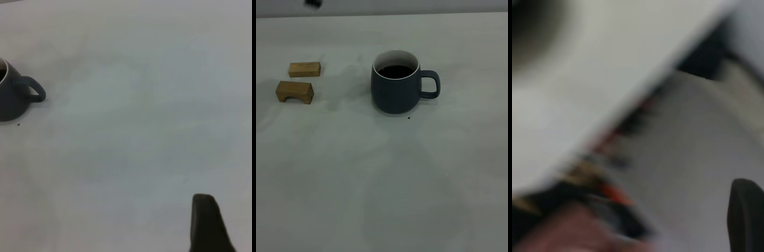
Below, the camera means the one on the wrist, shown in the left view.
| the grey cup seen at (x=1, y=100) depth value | 52.5 cm |
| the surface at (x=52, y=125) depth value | 56.6 cm |
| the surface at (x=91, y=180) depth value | 50.5 cm |
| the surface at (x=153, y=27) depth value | 65.8 cm |
